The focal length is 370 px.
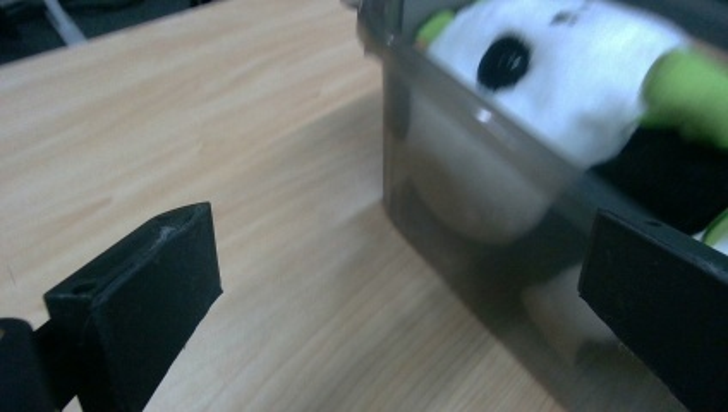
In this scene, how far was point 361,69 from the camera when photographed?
0.344m

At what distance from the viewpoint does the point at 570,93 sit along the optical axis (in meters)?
0.142

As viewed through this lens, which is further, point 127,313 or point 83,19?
point 83,19

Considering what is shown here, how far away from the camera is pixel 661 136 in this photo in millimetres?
120

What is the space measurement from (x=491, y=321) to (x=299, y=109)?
0.709ft

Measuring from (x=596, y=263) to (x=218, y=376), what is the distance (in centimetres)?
17.8

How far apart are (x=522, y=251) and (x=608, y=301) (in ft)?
0.251

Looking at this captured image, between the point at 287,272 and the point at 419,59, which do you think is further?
the point at 287,272

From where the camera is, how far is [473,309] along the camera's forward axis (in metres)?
0.214

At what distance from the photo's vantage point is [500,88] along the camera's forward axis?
0.158 m

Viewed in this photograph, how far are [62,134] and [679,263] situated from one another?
359 millimetres

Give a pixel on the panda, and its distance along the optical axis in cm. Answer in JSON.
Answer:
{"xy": [557, 78], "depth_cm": 14.7}

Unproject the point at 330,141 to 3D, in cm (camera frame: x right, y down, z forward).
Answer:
(-2.6, -5.0, 28.8)

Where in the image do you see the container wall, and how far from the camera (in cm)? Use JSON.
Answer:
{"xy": [464, 198], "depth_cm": 17.1}

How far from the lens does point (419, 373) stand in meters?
0.193

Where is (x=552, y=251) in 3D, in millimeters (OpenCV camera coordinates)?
(73, 17, 144)

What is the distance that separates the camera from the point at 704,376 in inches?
2.51

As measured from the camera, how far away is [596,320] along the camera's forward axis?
5.29 inches
